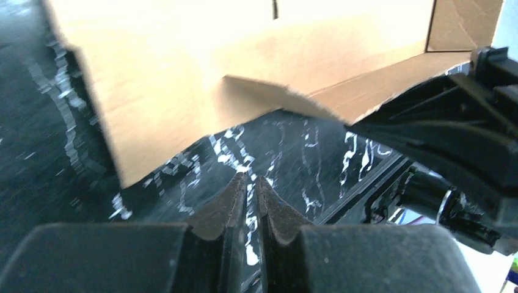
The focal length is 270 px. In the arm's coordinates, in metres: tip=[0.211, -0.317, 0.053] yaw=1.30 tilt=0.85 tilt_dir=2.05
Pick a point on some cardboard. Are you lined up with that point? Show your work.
Cardboard: pixel (202, 80)
Going straight down, the gripper lands at: (215, 161)
Error right in the image ≈ -0.008 m
Error up in the image ≈ 0.053 m
Image right, in the arm's axes = (cos(yaw), sin(yaw)) = (cos(1.30), sin(1.30)) = (0.267, 0.964)
Image up, in the arm's axes = (-sin(yaw), cos(yaw)) = (-0.964, 0.267)
Move = error right · image right + error up · image up = -0.008 · (0.267, 0.964) + 0.053 · (-0.964, 0.267) = (-0.053, 0.006) m
New position = tip + move = (0.211, -0.317) + (-0.053, 0.006) = (0.158, -0.311) m
Distance to move = √((-0.053)² + 0.006²) = 0.053 m
Lined up (within 0.02 m)? 0.053 ≥ 0.02, so no
